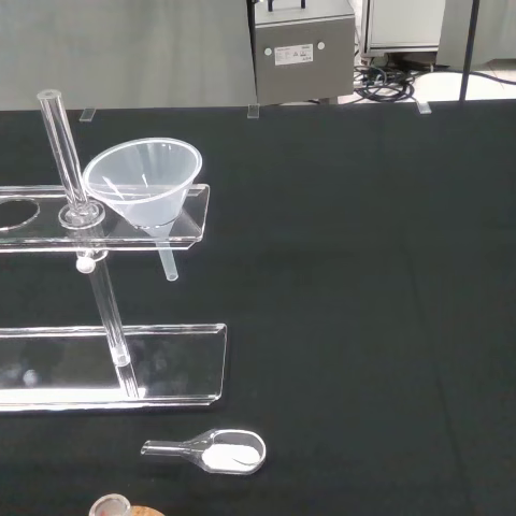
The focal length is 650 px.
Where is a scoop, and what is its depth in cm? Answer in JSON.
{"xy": [228, 452], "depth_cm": 56.0}
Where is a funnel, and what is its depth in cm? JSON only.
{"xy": [142, 177], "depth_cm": 52.9}
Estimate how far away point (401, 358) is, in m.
0.650
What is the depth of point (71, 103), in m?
1.644
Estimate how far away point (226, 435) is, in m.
0.569
